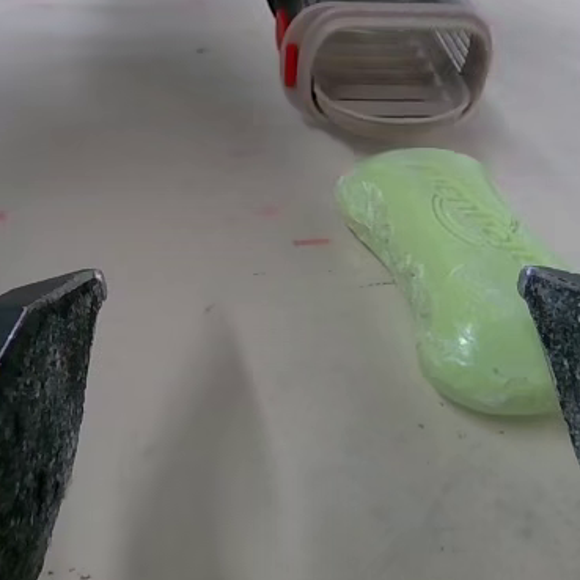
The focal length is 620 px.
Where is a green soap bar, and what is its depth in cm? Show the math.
Location: (426, 208)
Opposite edges: (412, 309), (541, 244)
Size in the image = sqrt((541 - 412)^2 + (309 - 244)^2) = 144 px
True size ≈ 3.7 cm
Depth = focal length * true size / size in the image = 620 * 3.7 / 144 = 15.9 cm
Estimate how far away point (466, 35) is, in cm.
20.6
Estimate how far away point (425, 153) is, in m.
0.18
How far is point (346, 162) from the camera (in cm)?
22.0
